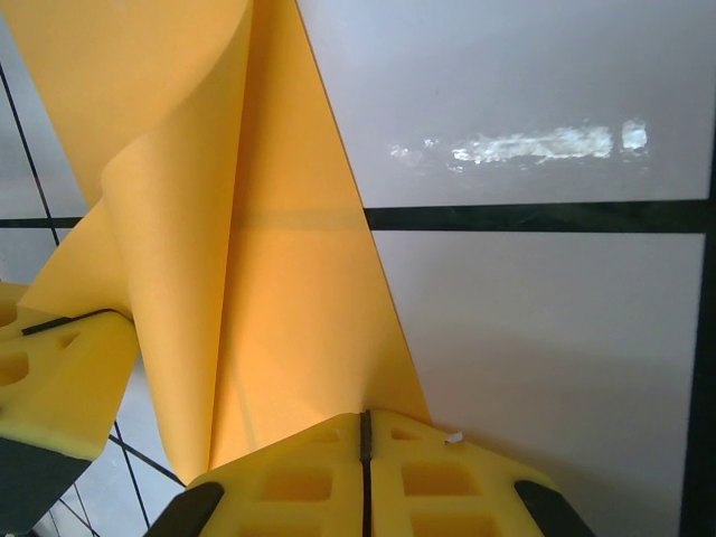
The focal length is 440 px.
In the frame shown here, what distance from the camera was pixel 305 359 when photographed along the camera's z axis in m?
0.098

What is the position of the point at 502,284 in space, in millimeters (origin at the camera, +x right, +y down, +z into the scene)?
(22, 2, 67)

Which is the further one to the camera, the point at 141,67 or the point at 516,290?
the point at 141,67

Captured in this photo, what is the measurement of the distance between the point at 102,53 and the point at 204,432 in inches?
4.03

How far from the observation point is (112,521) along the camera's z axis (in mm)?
246

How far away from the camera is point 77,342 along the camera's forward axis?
117 millimetres

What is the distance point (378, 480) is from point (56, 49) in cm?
14.1

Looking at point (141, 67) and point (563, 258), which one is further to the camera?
point (141, 67)

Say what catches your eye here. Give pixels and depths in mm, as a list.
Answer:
- sheet [280, 302]: 99 mm

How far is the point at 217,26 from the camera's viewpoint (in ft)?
0.273

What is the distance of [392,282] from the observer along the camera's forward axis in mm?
79

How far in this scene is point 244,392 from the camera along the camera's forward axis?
0.115 meters

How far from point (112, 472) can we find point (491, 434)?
8.44 inches

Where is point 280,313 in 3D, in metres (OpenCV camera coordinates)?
(-0.017, 0.009, 0.100)

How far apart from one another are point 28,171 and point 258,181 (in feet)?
0.427

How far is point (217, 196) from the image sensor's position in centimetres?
8.5

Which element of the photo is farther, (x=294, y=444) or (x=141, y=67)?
(x=141, y=67)

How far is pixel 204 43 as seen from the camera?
0.086m
